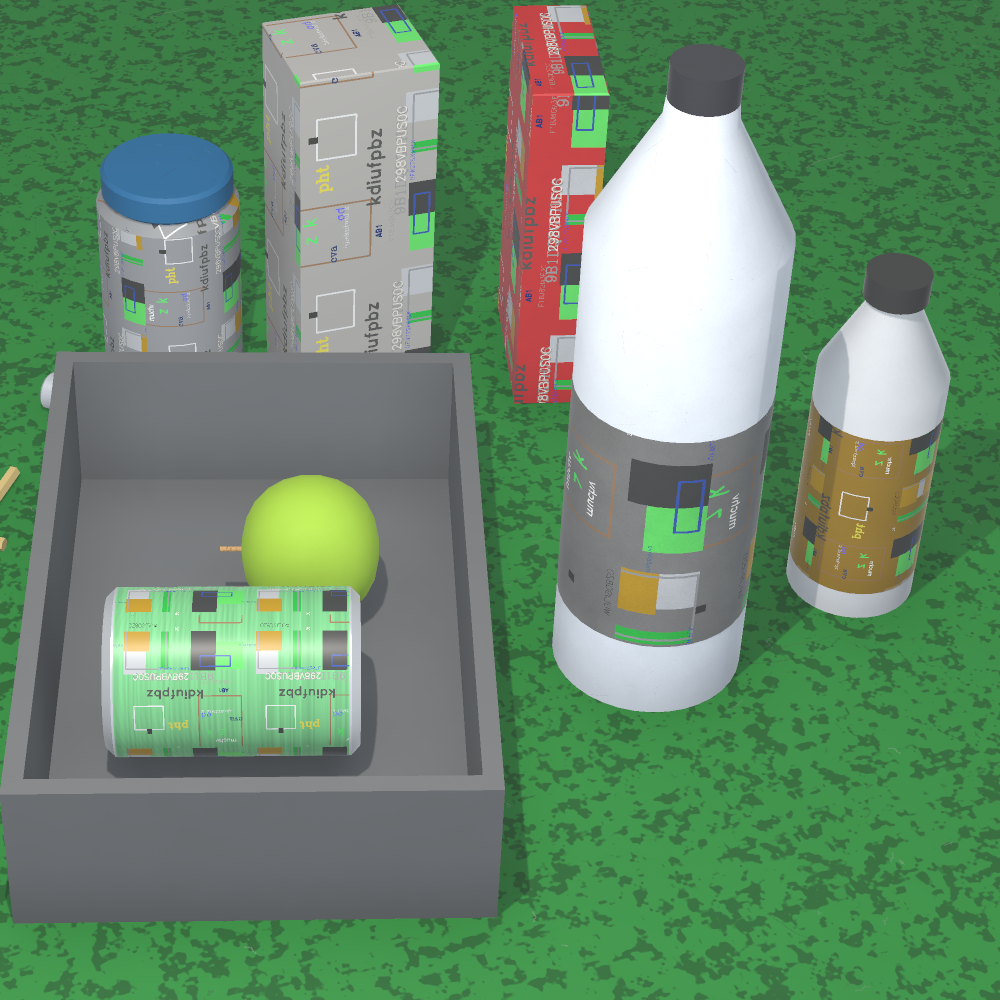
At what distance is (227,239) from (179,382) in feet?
0.27

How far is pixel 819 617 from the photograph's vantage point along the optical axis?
4.104ft

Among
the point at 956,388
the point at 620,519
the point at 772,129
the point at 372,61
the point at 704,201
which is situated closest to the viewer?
the point at 704,201

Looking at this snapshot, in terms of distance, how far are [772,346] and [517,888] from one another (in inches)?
9.94

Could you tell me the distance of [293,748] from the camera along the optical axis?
3.702 feet

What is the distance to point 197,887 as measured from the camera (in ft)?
3.51

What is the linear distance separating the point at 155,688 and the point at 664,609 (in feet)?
0.74

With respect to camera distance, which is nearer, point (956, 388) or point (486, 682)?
point (486, 682)

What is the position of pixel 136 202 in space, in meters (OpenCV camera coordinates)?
(-0.177, -0.145, 1.272)

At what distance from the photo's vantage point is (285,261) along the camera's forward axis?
1321mm

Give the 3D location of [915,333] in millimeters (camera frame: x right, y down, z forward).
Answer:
(186, -74, 1169)

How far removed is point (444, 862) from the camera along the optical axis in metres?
1.07

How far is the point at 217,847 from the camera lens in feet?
3.47

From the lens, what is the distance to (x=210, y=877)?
3.503ft

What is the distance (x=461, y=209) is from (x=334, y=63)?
0.28 meters

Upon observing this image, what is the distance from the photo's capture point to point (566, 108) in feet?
4.15
